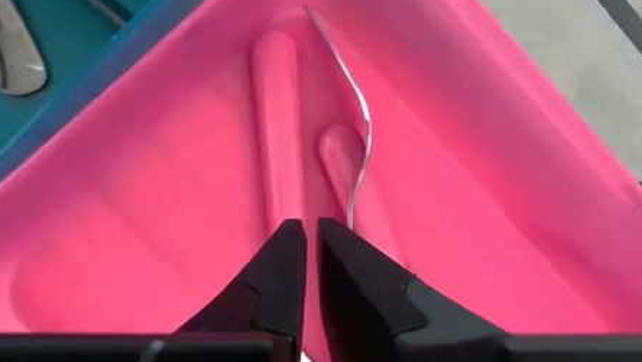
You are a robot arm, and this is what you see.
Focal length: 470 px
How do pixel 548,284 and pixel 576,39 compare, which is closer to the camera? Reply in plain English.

I'd say pixel 548,284.

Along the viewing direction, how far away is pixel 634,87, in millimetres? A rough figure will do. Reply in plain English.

Approximately 1350 mm.

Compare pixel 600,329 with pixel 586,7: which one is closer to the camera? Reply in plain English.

pixel 600,329

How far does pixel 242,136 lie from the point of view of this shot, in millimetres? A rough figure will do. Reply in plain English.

189 mm or so.

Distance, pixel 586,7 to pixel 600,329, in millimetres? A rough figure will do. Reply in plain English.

They're about 1341 mm apart.

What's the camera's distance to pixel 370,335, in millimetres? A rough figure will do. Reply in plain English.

The depth is 69 mm.

